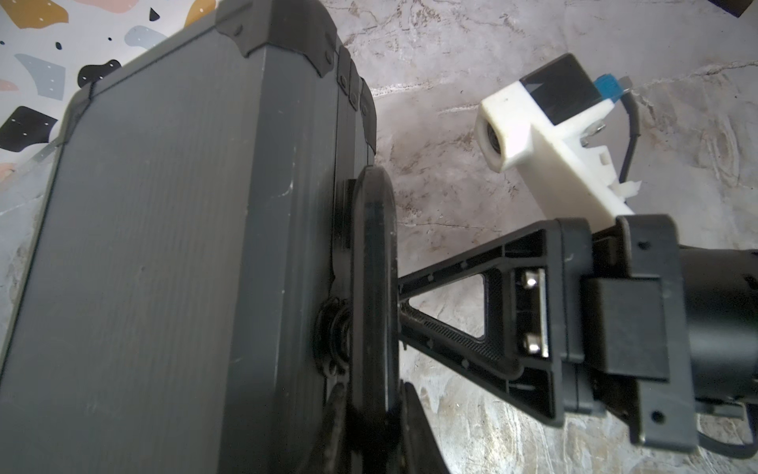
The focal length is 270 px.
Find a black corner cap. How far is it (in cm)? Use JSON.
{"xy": [561, 89], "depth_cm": 12.3}
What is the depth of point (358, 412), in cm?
6.7
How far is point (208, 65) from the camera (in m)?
0.124
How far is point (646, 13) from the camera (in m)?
0.295
